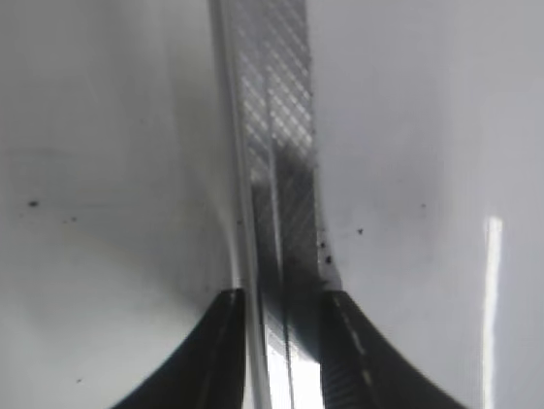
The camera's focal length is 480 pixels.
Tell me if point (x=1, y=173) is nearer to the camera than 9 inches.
yes

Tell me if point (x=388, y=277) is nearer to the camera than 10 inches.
yes

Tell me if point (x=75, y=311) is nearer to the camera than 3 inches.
no

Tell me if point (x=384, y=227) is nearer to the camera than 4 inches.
no

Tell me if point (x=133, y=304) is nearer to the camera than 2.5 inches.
no

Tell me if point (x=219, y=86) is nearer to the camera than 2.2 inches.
no

